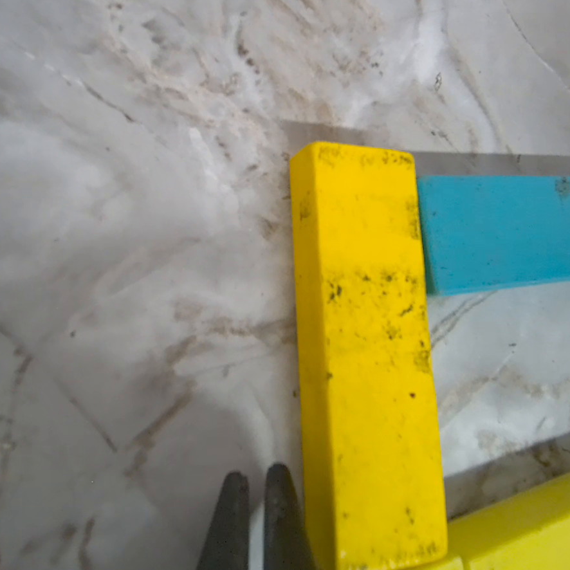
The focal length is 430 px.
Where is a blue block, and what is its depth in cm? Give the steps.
Location: (512, 229)
Edge pixels: (531, 176), (542, 282)
Size in pixels = √((542 − 531)² + (282 − 176)²) = 107 px
Real size ≈ 2.8 cm
Distance = focal length × real size ÷ size in pixels = 430 × 2.8 ÷ 107 = 11.3 cm
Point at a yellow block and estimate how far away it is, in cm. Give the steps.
Location: (374, 493)
Edge pixels: (299, 365), (430, 357)
Size in pixels = √((430 − 299)² + (365 − 357)²) = 131 px
Real size ≈ 3.1 cm
Distance = focal length × real size ÷ size in pixels = 430 × 3.1 ÷ 131 = 10.2 cm
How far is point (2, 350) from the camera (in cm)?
8.8
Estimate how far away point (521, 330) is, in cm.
13.4
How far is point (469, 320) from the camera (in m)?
0.13
